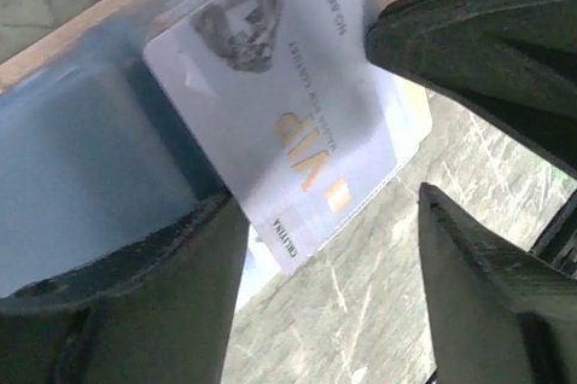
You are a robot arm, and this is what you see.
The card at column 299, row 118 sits 2.4 centimetres from the gripper's fingertips.
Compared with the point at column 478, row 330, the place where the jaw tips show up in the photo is higher.
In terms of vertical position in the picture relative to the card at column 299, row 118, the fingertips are further down.
